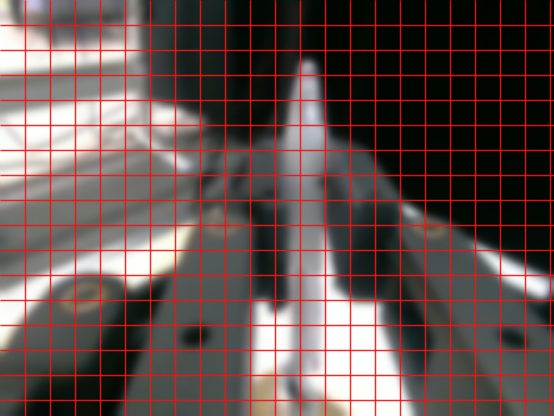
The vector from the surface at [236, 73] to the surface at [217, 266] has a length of 175 centimeters.
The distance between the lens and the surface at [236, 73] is 169 centimeters.
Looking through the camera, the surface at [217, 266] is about 7 centimeters away.
